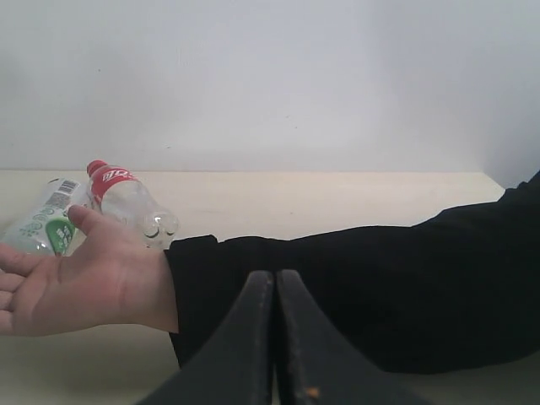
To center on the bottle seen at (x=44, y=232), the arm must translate left.
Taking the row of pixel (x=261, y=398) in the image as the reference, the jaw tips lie above it.
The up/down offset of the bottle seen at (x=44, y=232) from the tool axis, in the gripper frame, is 11.5 centimetres down.
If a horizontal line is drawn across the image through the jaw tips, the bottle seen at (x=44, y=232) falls above it.
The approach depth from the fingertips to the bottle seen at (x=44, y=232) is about 27.7 centimetres.
